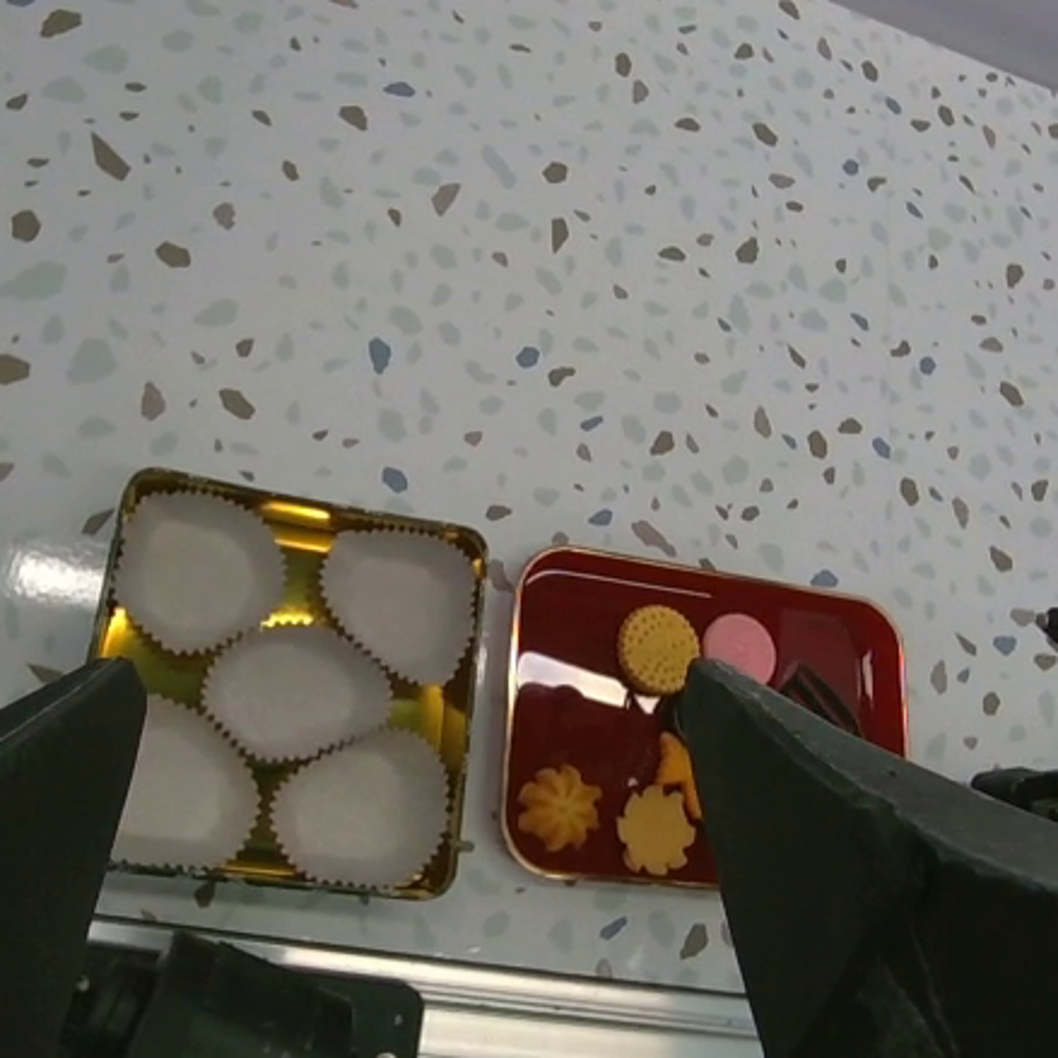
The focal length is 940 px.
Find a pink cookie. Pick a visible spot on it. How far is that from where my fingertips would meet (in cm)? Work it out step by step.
Where the fingertips would meet: at (409, 673), depth ≈ 14.8 cm
Pink cookie: at (738, 642), depth ≈ 52.8 cm
Ahead = object depth - fingertip depth = 52.8 - 14.8 = 38.0 cm
Right of the fingertips ≈ 16.4 cm
Down from the fingertips ≈ 4.5 cm
Straight-line distance = √(ahead² + right² + down²) = √(38.0² + 16.4² + 4.5²) = 41.6 cm
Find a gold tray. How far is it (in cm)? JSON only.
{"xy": [437, 709], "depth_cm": 44.7}
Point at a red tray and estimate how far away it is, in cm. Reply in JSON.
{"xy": [577, 714], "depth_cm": 49.4}
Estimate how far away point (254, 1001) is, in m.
0.30
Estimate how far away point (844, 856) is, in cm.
9.0
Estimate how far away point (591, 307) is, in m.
0.57
